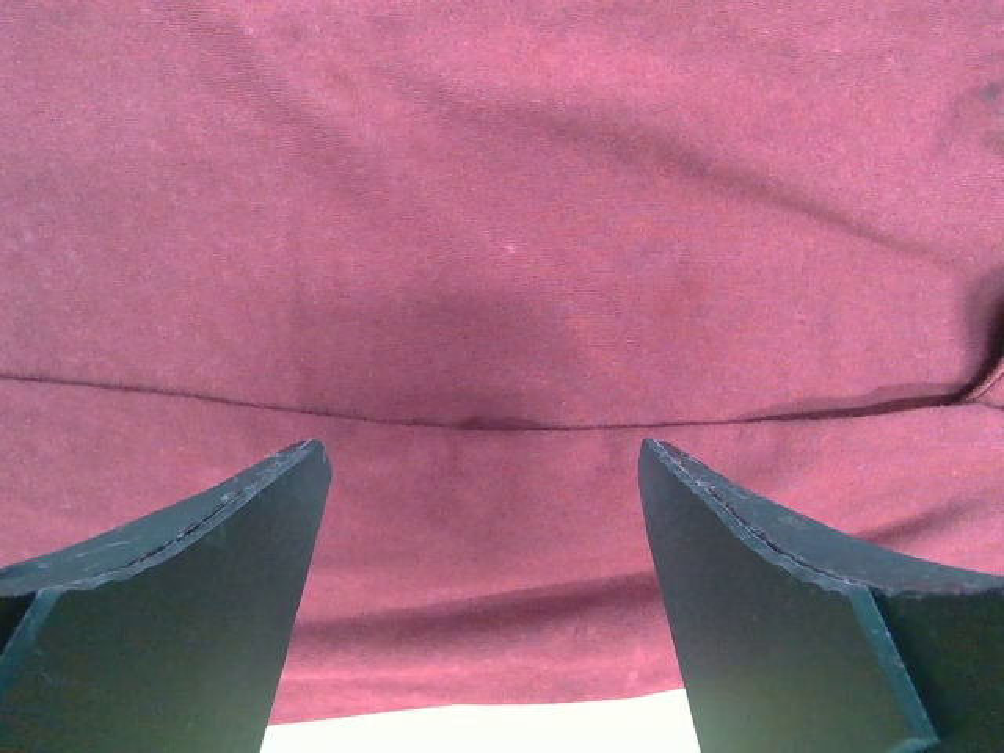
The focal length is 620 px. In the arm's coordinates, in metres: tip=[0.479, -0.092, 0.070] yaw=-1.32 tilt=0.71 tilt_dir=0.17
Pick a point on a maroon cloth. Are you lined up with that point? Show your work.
Maroon cloth: pixel (502, 236)
Where the gripper would land if lowered straight down: (478, 409)
Error right in the image ≈ 0.008 m
Error up in the image ≈ 0.054 m
Image right, in the arm's axes = (cos(yaw), sin(yaw)) = (cos(-1.32), sin(-1.32)) = (0.248, -0.969)
Image up, in the arm's axes = (-sin(yaw), cos(yaw)) = (0.969, 0.248)
Move = error right * image right + error up * image up = 0.008 * (0.248, -0.969) + 0.054 * (0.969, 0.248) = (0.054, 0.006) m
New position = tip + move = (0.479, -0.092) + (0.054, 0.006) = (0.533, -0.086) m
Distance to move = sqrt(0.054^2 + 0.006^2) = 0.054 m
Lined up (within 0.02 m)? 0.054 >= 0.02, so no
